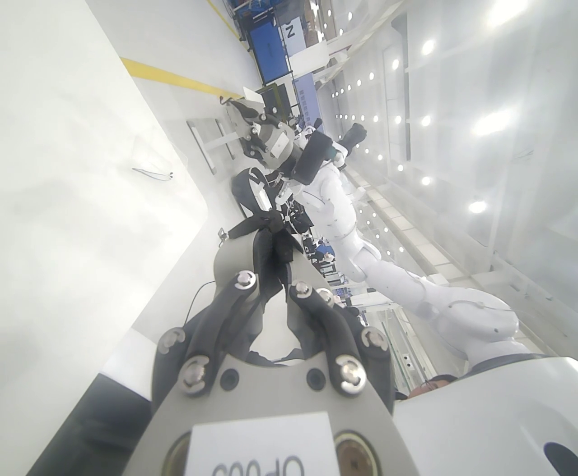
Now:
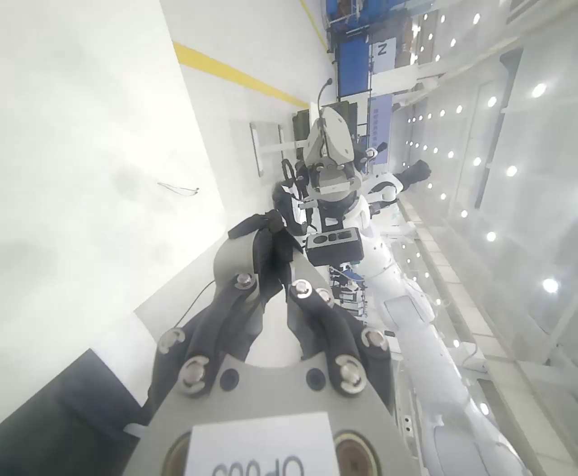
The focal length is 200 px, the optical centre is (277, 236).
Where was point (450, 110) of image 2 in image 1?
[365, 78]
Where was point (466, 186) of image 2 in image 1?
[395, 143]
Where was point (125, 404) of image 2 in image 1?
hidden
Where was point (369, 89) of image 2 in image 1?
[290, 71]
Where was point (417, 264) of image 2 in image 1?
[376, 223]
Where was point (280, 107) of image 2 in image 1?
[212, 101]
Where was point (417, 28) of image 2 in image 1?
[315, 6]
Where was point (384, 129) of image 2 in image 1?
[313, 108]
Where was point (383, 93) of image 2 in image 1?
[303, 73]
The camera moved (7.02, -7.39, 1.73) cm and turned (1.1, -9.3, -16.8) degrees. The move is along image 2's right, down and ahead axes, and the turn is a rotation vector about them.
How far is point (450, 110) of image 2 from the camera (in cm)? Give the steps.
Match in image 1: (365, 78)
Lens distortion: small
With the camera's turn undone = (365, 78) rotated by (-1.1, 9.3, 16.8) degrees = (453, 107)
Shift in x = 453 - 450 = 3 px, too small to triangulate
Depth: about 538.4 cm
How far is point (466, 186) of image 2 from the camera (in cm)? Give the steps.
Match in image 1: (395, 143)
Lens distortion: small
With the camera's turn undone = (395, 143) rotated by (-1.1, 9.3, 16.8) degrees = (468, 183)
Shift in y = 183 - 186 = -3 px, too small to triangulate
Depth: about 497.0 cm
